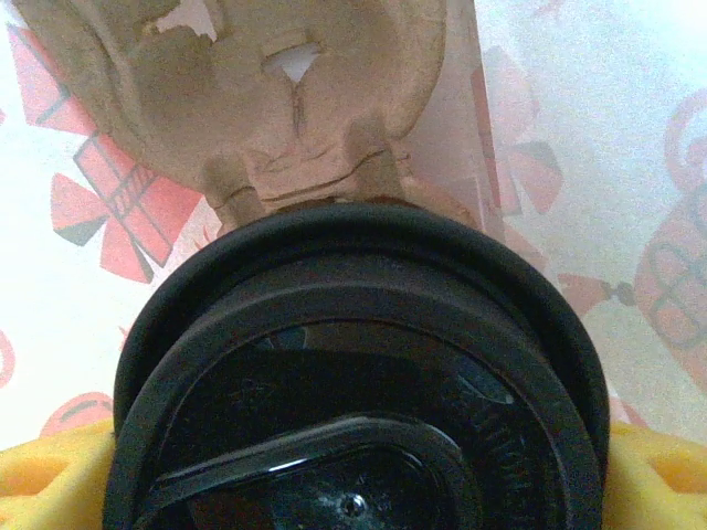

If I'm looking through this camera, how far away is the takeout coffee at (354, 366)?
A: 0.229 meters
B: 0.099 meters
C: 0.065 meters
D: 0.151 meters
C
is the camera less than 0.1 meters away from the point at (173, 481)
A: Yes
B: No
A
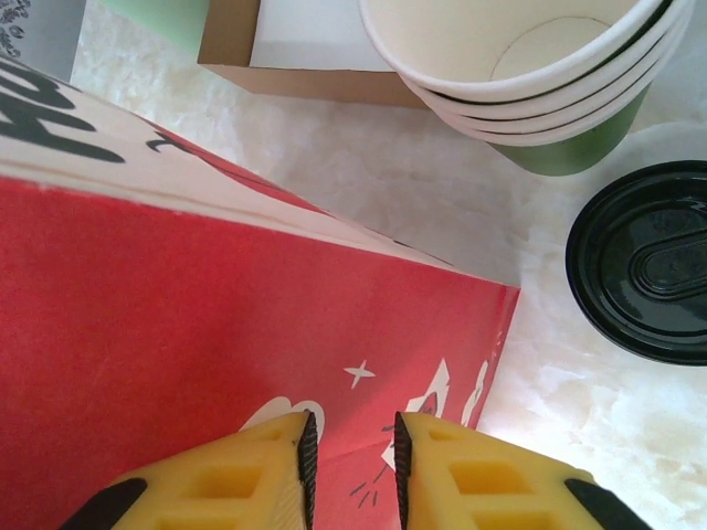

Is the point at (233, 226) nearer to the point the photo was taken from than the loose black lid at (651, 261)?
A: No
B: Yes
B
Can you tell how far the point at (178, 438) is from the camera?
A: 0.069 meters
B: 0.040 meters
A
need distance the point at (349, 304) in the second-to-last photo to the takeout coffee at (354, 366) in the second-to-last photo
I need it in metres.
0.010 meters
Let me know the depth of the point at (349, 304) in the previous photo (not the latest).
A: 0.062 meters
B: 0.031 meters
A
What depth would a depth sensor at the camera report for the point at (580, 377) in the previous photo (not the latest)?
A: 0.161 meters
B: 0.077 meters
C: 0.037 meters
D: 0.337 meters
B
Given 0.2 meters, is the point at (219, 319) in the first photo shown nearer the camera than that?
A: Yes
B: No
A
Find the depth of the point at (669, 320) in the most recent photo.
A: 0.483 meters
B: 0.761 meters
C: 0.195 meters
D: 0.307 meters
C
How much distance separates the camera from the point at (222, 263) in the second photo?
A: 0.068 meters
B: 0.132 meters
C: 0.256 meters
A
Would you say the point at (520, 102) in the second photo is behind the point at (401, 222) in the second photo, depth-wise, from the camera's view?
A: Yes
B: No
B
